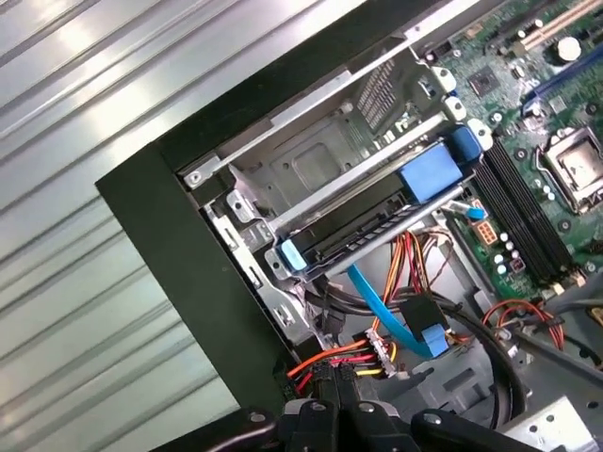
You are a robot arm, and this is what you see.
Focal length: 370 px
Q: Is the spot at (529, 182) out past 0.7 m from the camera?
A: No
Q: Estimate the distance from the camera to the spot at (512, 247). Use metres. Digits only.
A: 0.327
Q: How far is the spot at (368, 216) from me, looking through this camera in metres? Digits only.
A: 0.197
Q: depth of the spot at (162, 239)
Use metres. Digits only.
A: 0.179
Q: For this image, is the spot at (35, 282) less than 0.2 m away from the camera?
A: No
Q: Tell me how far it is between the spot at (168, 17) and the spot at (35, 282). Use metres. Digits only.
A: 0.284
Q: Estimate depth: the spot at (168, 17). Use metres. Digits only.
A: 0.348
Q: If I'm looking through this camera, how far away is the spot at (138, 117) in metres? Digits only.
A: 0.348
